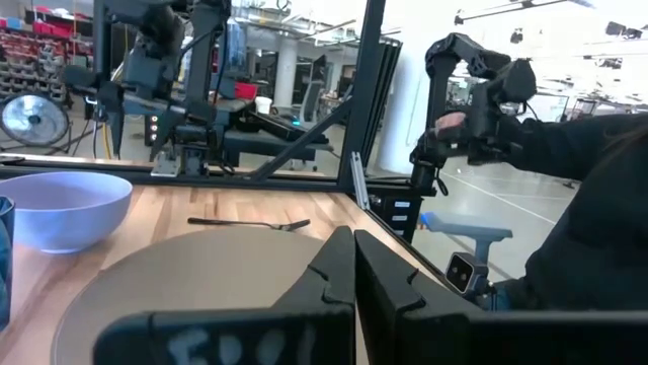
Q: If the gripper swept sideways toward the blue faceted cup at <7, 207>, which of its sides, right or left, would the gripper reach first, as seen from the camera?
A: right
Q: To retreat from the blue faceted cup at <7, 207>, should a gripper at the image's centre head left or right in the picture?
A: right
